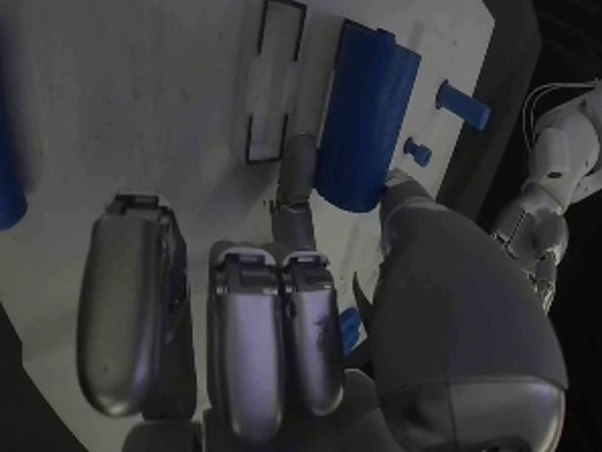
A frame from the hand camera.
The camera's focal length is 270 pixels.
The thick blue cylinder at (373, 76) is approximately 0.03 m in width.
